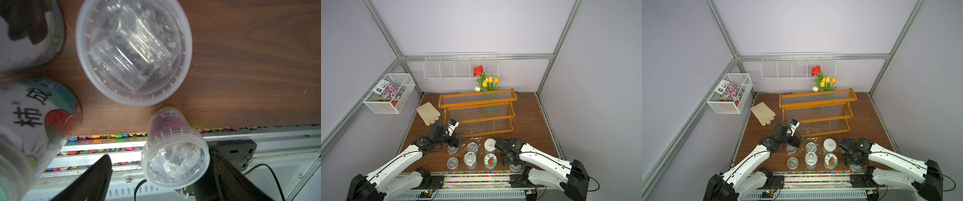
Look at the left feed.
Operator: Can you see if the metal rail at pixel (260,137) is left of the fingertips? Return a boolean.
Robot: false
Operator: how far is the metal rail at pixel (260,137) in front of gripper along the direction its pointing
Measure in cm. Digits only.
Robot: 9.8
